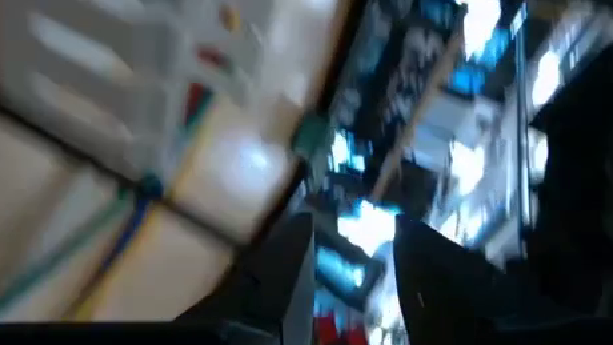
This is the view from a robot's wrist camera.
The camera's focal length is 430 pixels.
depth to the surface at [29, 113] - 13 centimeters
depth at the surface at [591, 96] - 30 centimeters
camera-to-surface at [573, 300] distance - 23 centimeters
